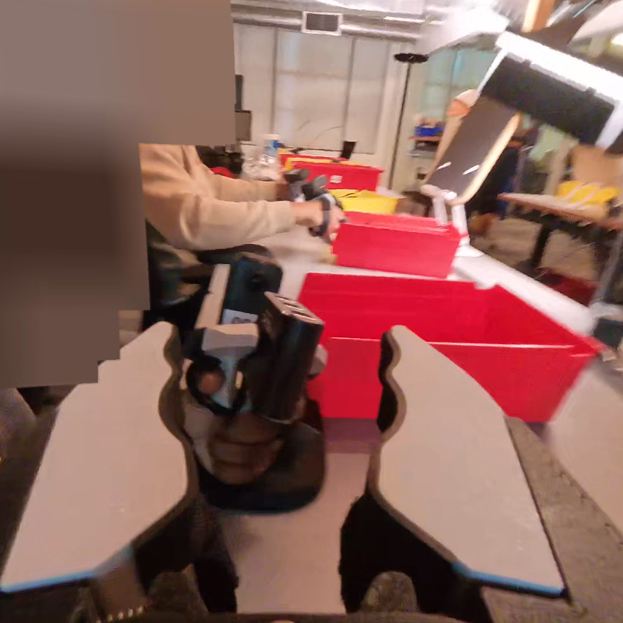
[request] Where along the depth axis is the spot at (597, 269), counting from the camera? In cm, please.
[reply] 282.4
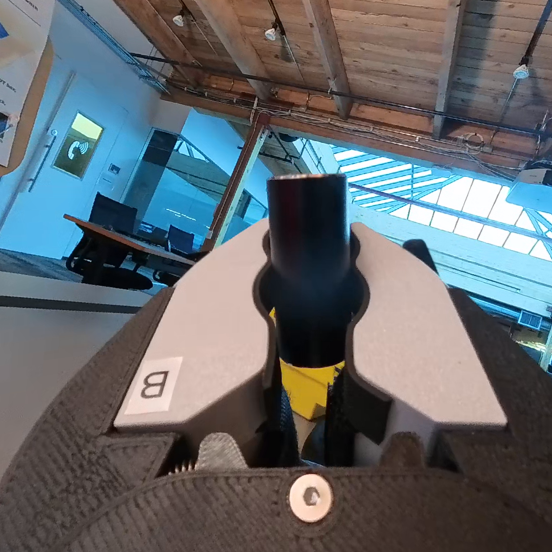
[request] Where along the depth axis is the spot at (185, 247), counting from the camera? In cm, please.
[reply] 445.6
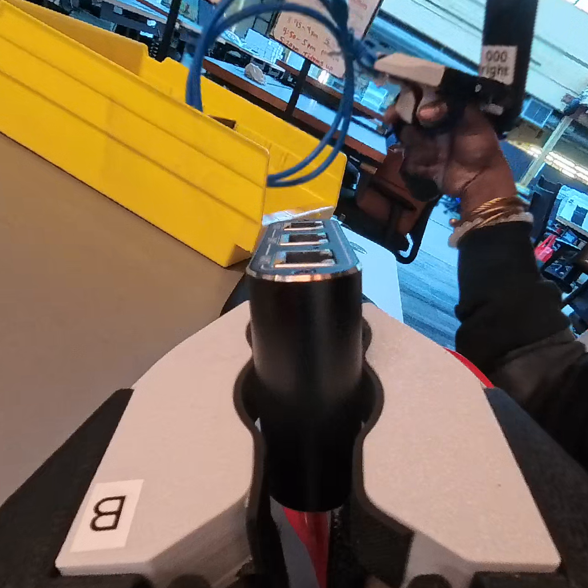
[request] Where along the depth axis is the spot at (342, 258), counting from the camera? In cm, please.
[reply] 9.0
